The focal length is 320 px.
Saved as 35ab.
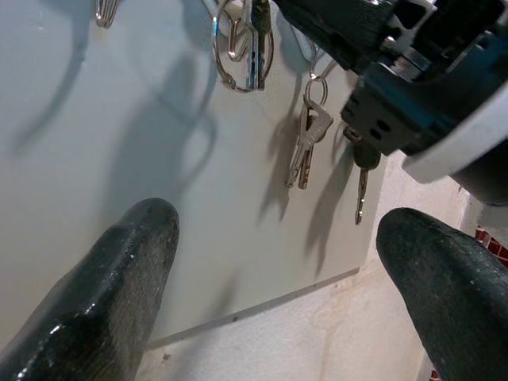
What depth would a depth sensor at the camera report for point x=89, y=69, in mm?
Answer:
130 millimetres
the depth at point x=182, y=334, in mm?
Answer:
200 millimetres
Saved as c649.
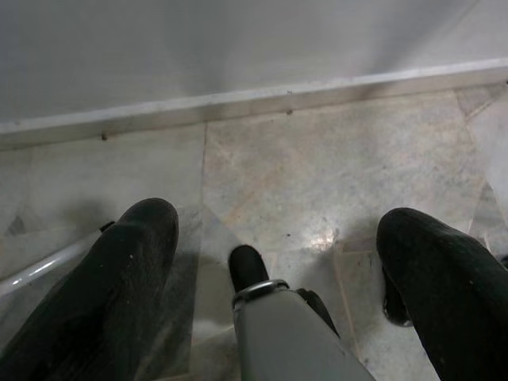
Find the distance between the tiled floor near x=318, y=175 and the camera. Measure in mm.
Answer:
677 millimetres
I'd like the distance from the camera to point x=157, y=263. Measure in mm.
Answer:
83 millimetres
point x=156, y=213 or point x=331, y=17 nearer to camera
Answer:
Point x=156, y=213
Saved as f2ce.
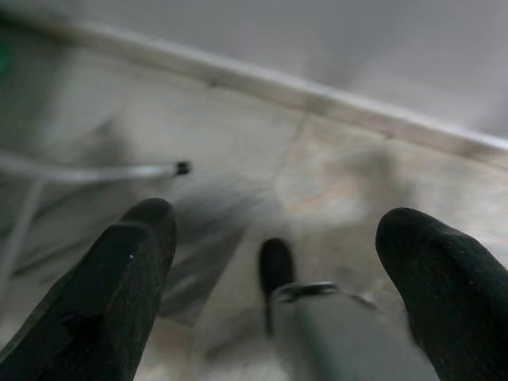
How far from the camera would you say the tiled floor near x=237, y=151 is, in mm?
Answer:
666 millimetres
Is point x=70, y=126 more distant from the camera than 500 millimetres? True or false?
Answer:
True
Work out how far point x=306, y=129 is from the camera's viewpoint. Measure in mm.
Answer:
667 millimetres
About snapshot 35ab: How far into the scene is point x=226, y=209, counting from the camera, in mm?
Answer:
192 millimetres
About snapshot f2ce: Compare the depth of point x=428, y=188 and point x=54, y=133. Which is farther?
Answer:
Point x=54, y=133
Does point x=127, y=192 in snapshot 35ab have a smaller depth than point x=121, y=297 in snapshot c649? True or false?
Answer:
False
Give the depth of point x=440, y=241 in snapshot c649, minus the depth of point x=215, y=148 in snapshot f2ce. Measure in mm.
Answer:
-595 millimetres
